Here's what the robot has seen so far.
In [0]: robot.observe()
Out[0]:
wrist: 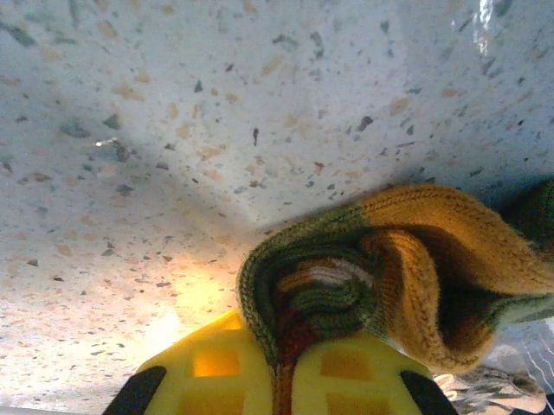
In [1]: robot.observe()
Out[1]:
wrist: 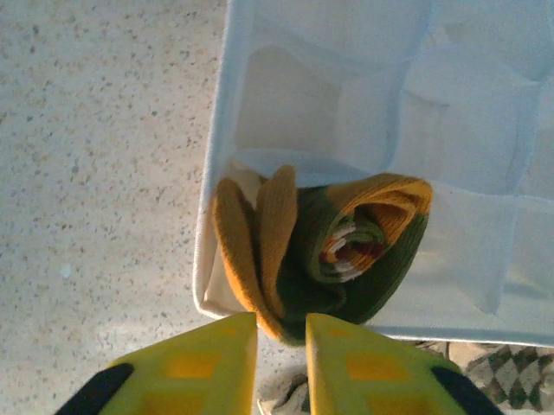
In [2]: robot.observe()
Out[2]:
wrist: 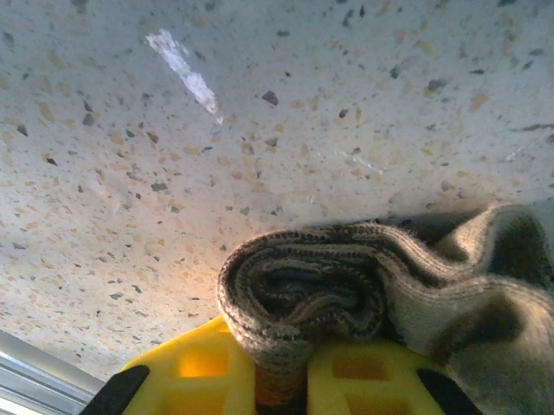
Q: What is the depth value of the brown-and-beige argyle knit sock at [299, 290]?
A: 79 millimeters
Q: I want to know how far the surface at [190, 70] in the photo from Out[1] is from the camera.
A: 219 millimeters
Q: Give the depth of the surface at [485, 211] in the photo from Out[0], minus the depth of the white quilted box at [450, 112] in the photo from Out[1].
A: -168 millimeters
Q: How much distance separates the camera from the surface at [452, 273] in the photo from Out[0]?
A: 95 millimeters
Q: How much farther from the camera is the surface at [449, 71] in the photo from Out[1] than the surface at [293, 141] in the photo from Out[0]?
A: 164 millimeters
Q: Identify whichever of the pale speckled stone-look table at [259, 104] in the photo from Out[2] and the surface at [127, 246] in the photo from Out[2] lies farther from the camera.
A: The surface at [127, 246] in the photo from Out[2]
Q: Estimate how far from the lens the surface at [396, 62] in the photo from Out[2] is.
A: 56 millimeters
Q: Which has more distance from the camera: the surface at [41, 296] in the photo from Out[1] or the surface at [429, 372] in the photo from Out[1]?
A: The surface at [41, 296] in the photo from Out[1]
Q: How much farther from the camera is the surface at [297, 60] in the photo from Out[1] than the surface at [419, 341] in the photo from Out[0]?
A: 142 millimeters
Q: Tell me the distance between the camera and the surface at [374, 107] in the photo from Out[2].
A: 62 millimeters
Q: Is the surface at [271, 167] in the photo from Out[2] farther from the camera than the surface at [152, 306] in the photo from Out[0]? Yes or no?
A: No
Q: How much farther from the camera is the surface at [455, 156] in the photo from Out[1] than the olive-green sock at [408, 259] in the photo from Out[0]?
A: 163 millimeters
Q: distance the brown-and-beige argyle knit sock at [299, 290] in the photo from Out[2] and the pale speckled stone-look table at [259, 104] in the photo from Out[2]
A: 42 millimeters
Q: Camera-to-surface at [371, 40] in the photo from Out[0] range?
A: 51 millimeters
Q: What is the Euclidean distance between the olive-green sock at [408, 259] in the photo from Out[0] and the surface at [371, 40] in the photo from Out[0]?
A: 53 millimeters
